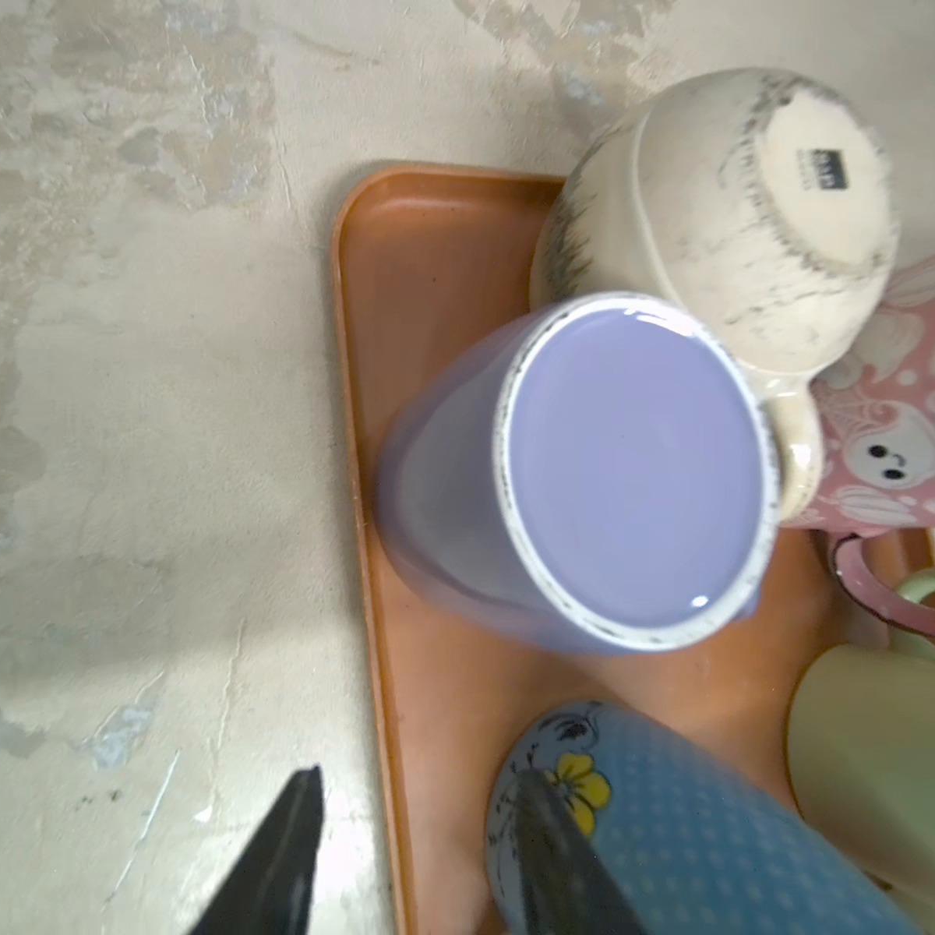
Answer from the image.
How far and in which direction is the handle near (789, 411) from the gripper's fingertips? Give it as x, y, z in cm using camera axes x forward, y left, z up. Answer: (6.4, -11.3, 6.2)
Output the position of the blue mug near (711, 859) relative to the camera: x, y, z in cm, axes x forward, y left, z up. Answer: (12.4, -6.9, -9.0)
